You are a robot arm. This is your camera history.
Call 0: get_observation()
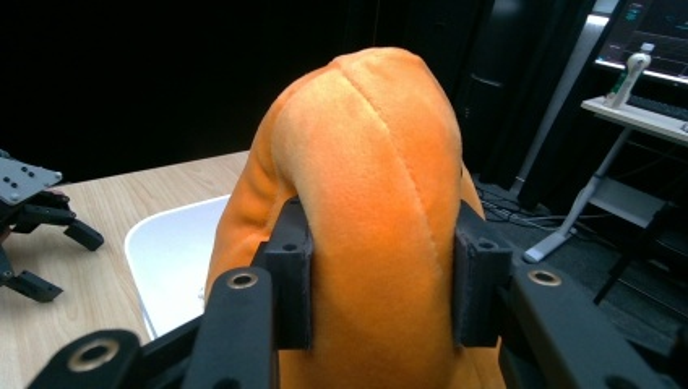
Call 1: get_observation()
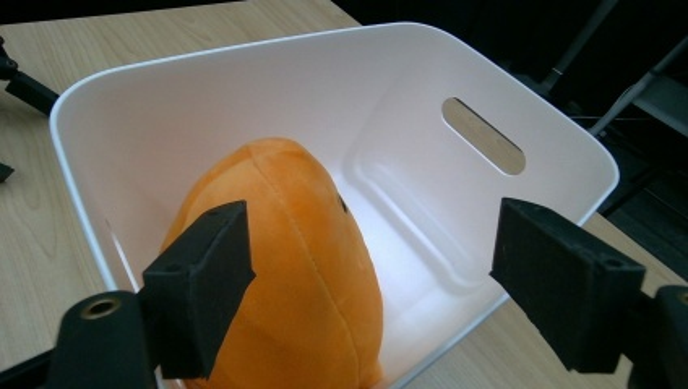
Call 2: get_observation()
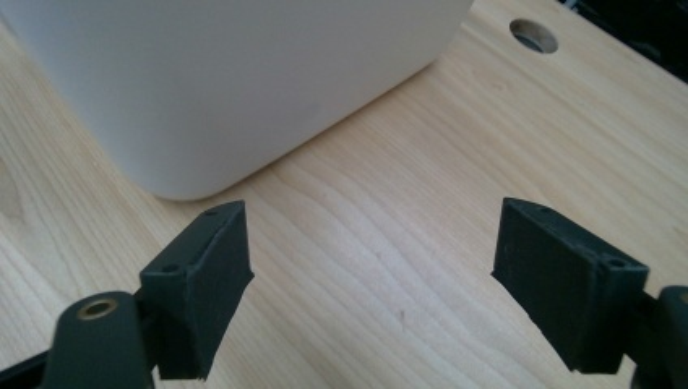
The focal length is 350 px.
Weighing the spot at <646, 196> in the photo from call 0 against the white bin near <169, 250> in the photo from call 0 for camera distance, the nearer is the white bin near <169, 250> in the photo from call 0.
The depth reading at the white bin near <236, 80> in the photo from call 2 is 5 in.
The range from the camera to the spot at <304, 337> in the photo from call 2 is 6 in.
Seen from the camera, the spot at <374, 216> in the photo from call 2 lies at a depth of 8 in.
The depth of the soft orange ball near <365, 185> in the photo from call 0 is 3 in.
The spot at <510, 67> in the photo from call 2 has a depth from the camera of 11 in.
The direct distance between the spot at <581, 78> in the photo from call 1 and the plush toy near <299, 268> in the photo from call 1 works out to 78 in.
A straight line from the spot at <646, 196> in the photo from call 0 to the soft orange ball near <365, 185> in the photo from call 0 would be 73 in long.
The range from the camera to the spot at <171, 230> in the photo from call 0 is 11 in.
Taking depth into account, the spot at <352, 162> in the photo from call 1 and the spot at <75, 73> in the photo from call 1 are 12 in apart.
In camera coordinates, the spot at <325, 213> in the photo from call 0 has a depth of 3 in.
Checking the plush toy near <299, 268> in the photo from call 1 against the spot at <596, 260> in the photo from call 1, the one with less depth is the spot at <596, 260> in the photo from call 1.
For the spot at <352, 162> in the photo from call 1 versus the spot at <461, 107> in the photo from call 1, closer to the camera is the spot at <352, 162> in the photo from call 1.
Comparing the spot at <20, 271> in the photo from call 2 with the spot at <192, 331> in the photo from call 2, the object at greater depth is the spot at <20, 271> in the photo from call 2.
